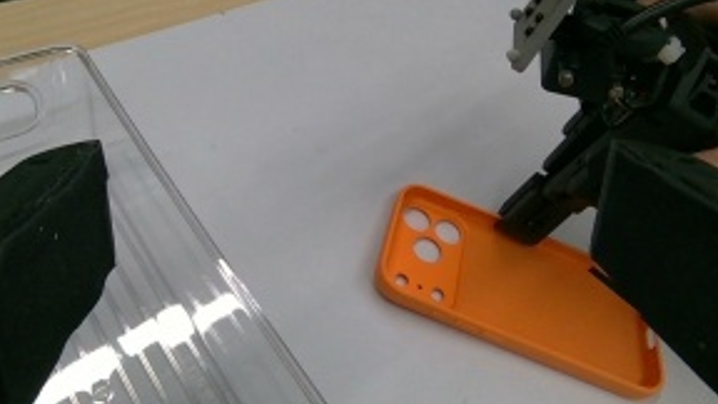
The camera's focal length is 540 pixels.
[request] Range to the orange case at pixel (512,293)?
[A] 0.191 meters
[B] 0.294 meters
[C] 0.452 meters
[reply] [B]
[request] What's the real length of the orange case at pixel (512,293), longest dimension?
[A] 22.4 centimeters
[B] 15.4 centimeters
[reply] [B]
